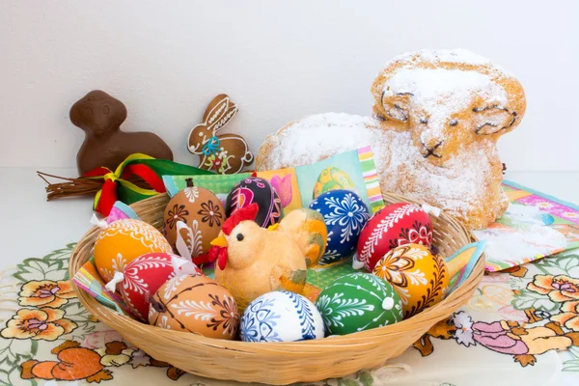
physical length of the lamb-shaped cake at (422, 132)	23 cm
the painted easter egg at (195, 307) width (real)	4 cm
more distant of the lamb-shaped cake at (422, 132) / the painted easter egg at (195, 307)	the lamb-shaped cake
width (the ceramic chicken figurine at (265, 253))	9 cm
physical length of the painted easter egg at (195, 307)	6 cm
